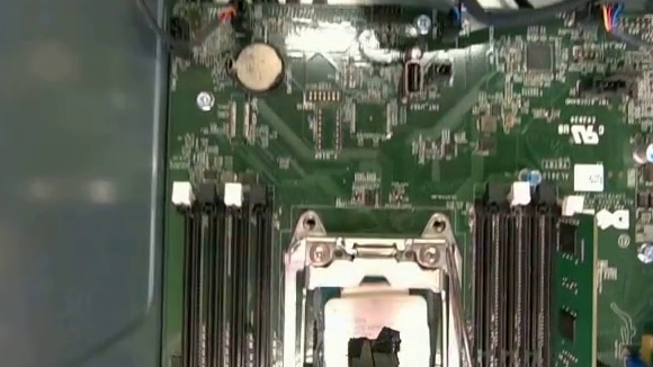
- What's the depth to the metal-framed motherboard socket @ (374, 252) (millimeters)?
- About 189mm.
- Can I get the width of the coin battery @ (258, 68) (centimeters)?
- About 2.1cm.
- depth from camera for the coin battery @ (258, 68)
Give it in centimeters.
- About 19.0cm.
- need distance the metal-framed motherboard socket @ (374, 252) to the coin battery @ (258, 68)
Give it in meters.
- About 0.093m.
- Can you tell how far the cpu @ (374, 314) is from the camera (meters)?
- About 0.185m.
